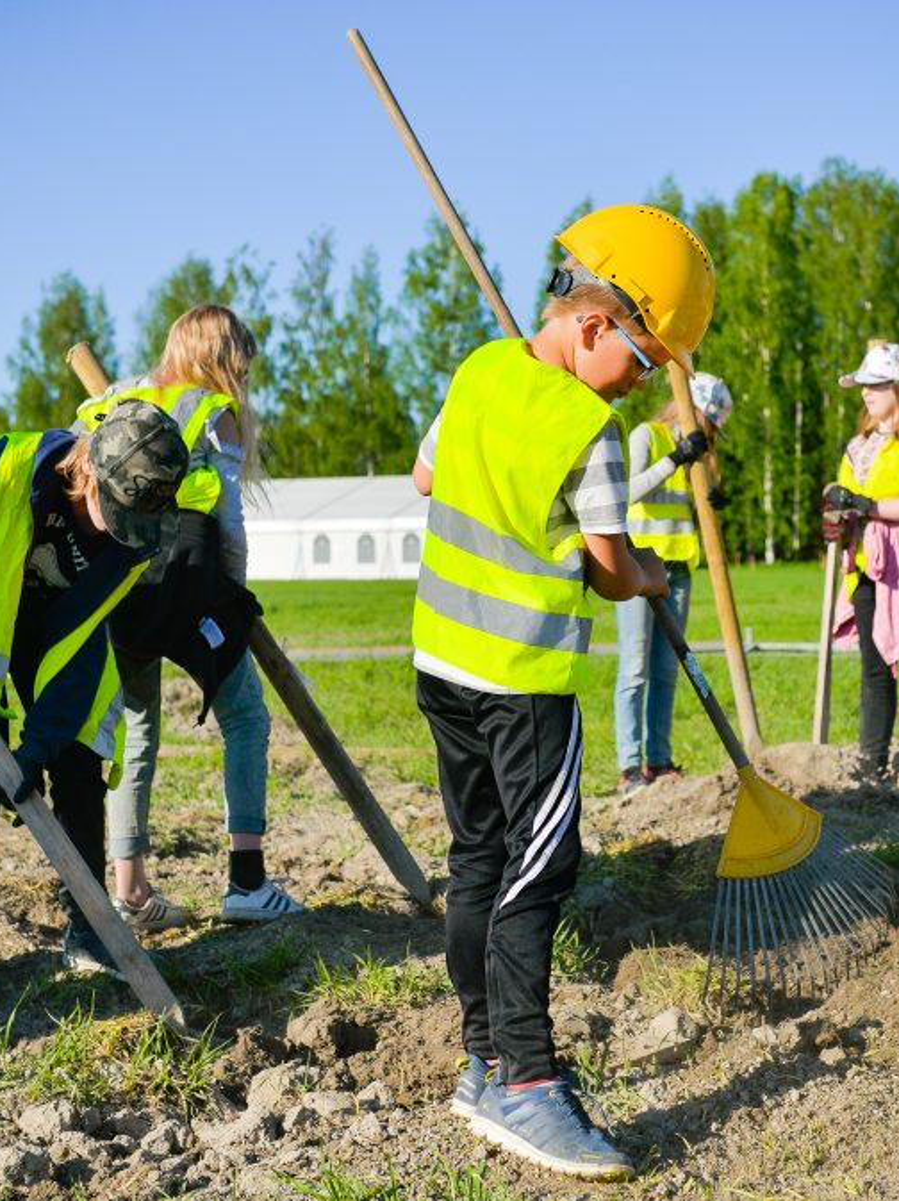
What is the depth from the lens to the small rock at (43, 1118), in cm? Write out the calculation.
Edges: (17, 1121), (76, 1121)
True size across the line of sight ≈ 12.9 cm
Size in the image = 76 − 17 = 59 px
Focal length ≈ 1380 px
Depth = focal length × true size ÷ size in the image = 1380 × 12.9 ÷ 59 = 301.7 cm
